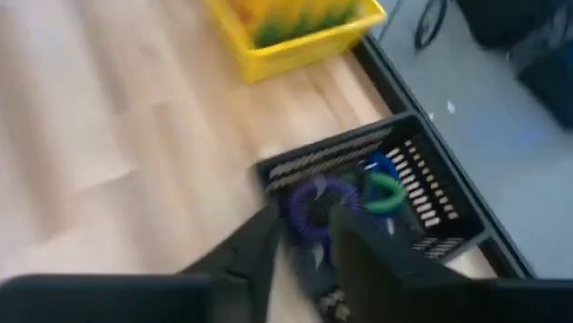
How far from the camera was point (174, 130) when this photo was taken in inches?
9.48

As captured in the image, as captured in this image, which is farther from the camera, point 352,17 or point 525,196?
point 525,196

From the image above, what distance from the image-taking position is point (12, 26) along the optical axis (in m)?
0.236

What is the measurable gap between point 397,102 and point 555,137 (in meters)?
2.033

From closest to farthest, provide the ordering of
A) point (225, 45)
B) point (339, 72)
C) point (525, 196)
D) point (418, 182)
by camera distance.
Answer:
point (418, 182), point (225, 45), point (339, 72), point (525, 196)

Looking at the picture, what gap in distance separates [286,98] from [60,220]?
20.1cm

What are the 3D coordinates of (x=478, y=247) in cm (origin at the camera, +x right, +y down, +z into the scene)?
(18.1, 8.1, 28.1)

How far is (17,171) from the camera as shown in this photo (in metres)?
0.198

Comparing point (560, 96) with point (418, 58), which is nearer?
point (418, 58)

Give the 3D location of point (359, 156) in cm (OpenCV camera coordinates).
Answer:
(6.3, -0.4, 26.0)

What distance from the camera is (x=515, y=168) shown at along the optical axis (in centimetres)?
154.3

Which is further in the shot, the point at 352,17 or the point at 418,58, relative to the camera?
the point at 418,58

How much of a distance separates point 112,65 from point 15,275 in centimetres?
16.7

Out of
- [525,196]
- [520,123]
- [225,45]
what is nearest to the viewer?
[225,45]

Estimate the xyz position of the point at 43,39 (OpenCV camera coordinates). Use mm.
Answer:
(-198, -100, 239)

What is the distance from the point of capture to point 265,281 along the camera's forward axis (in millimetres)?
79

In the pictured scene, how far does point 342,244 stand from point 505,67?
7.610ft

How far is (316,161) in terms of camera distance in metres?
0.227

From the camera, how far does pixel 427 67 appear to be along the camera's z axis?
1646 millimetres

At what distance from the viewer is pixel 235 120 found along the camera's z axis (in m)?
0.260

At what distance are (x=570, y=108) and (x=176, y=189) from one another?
2.355m

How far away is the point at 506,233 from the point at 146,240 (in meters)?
0.304

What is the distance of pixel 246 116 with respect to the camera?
26.5 cm
